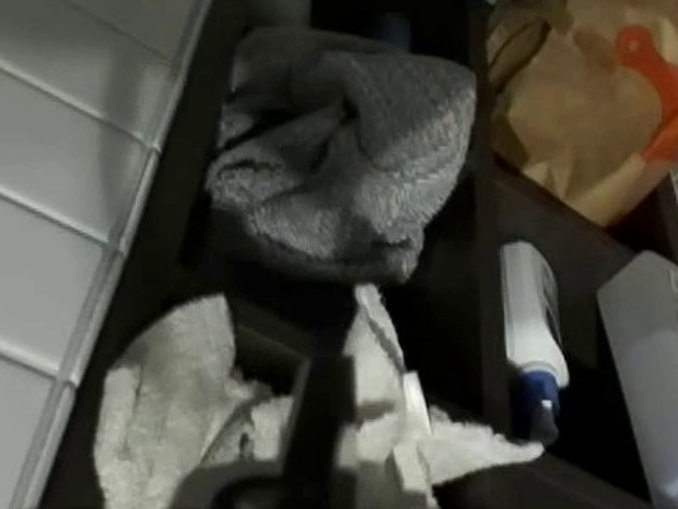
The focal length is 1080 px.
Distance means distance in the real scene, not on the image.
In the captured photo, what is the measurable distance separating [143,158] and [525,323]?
279mm

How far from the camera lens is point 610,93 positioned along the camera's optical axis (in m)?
0.779

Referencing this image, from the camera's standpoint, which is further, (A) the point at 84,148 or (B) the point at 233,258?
(B) the point at 233,258

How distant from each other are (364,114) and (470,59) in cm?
21.0

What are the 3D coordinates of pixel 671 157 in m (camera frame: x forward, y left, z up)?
(0.800, -0.252, 0.074)

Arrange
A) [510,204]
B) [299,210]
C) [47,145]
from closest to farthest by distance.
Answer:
[47,145] < [299,210] < [510,204]

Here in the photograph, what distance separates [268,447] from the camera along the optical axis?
0.469 meters

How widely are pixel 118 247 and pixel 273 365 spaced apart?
10.2 cm

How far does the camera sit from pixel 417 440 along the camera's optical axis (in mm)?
497

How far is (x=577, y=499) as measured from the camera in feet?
1.822

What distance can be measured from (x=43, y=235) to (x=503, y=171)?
405 mm

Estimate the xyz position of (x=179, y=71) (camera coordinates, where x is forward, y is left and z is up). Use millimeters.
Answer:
(554, 79, 91)

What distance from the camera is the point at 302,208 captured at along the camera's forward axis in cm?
63.7

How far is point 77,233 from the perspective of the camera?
43.6 cm

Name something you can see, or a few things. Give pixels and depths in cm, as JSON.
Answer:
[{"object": "grey towel", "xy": [347, 155], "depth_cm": 64.5}, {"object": "brown paper bag", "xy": [618, 64], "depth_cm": 77.5}]

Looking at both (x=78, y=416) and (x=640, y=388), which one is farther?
(x=640, y=388)

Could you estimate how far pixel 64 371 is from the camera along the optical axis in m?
0.392

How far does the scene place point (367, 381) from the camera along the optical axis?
0.481 metres
